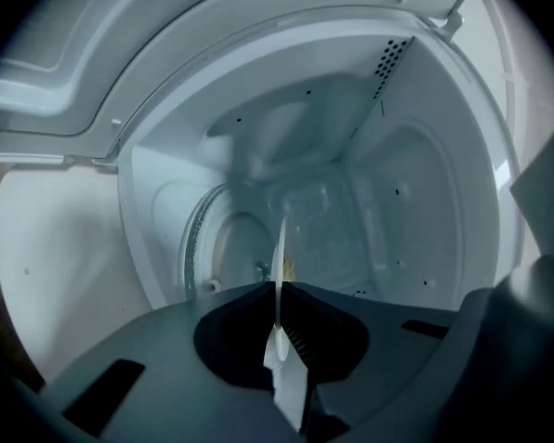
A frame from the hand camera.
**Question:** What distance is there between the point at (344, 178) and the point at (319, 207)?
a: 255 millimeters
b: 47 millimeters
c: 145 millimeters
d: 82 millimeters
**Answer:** d: 82 millimeters

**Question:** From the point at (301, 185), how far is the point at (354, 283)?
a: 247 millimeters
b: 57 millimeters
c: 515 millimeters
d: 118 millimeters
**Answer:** a: 247 millimeters

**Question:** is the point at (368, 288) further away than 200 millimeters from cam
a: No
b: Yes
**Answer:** b: Yes

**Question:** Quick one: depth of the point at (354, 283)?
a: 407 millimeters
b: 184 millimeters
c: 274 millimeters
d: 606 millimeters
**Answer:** c: 274 millimeters

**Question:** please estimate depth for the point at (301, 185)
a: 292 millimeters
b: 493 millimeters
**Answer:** a: 292 millimeters

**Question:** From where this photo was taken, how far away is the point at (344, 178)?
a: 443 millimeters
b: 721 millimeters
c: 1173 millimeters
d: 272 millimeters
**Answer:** d: 272 millimeters

